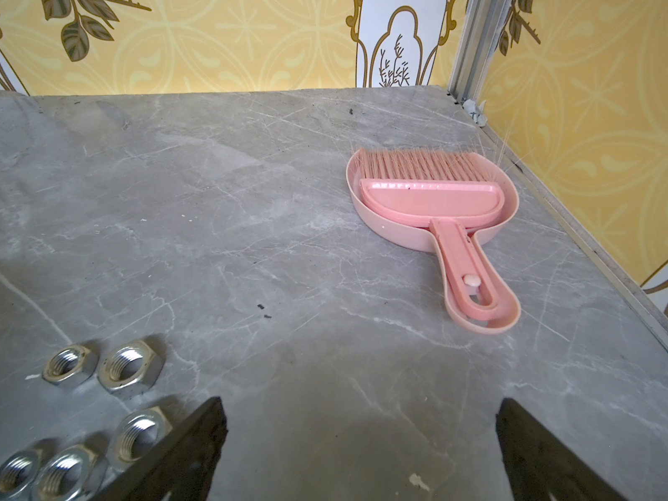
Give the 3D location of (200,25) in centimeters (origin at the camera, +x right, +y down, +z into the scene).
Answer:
(-16.9, -26.8, 37.5)

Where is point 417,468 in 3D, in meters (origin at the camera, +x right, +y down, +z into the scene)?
(0.042, 0.100, 0.135)

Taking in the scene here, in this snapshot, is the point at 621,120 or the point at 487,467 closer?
the point at 487,467

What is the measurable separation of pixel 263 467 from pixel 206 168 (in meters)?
0.244

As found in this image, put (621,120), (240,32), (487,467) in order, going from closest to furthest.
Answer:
(487,467) < (621,120) < (240,32)

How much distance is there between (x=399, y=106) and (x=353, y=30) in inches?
4.84

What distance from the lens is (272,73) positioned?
42.3 centimetres

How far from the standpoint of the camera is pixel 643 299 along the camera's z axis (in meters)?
0.236

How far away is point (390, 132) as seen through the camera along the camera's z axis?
1.118ft

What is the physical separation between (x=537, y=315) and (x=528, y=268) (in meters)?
0.041

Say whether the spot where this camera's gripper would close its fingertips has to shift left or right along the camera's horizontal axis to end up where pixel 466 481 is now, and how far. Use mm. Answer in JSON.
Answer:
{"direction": "right", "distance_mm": 57}

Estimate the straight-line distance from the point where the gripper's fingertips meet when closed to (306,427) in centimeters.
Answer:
6.7

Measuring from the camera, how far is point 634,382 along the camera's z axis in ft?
0.519

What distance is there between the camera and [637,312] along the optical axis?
0.188 m

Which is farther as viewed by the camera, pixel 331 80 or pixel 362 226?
pixel 331 80

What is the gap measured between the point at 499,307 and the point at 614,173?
23.8 cm

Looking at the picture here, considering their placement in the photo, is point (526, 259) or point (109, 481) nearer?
point (109, 481)

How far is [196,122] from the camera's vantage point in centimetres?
34.3

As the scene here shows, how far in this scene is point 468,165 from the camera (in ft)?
0.878

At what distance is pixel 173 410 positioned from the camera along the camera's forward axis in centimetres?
15.4

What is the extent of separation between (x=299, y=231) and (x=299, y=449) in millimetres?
142

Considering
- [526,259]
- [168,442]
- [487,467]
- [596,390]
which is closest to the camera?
[168,442]

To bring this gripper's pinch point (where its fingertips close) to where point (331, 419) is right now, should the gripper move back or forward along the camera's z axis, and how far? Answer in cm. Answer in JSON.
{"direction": "forward", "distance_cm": 5.5}

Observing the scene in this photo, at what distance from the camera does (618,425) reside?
0.144 metres

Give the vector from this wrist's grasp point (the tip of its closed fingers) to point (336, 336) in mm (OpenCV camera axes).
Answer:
(-6, 0, 84)

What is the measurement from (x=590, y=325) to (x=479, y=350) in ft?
0.286

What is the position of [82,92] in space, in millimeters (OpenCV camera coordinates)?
(-330, -195, 402)
